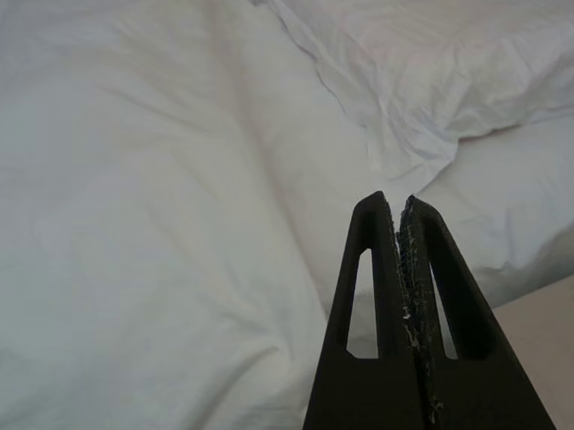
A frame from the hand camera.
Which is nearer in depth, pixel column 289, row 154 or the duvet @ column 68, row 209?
The duvet @ column 68, row 209
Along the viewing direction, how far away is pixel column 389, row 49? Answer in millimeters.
Approx. 641 mm
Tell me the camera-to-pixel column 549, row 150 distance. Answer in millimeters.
Approx. 585 mm
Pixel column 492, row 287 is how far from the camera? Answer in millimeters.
Approx. 536 mm
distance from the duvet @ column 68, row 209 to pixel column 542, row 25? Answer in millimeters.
Approx. 606 mm
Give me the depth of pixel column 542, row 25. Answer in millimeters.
Approx. 611 mm
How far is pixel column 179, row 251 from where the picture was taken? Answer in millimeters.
Approx. 471 mm
